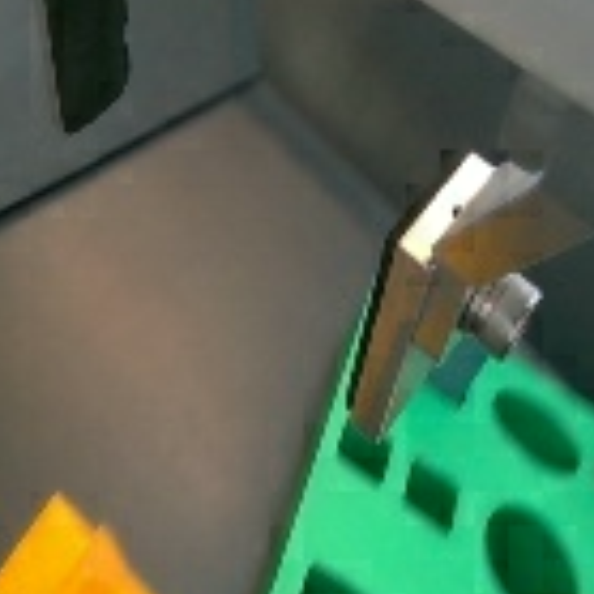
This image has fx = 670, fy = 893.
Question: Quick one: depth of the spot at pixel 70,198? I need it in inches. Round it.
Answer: 18 inches

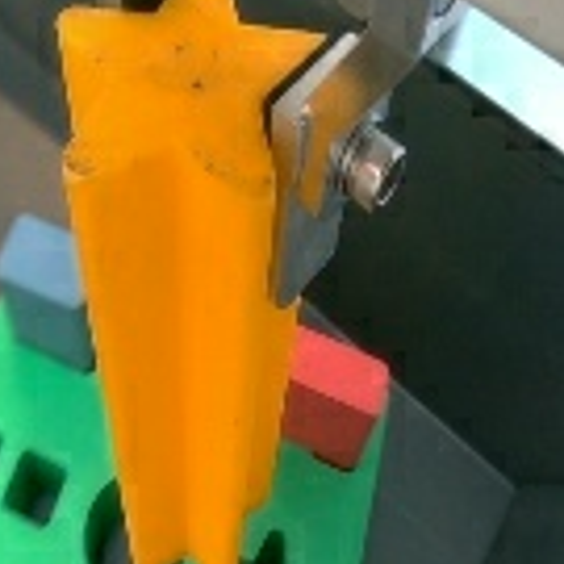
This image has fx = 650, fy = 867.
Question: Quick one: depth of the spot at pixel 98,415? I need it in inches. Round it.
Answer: 14 inches

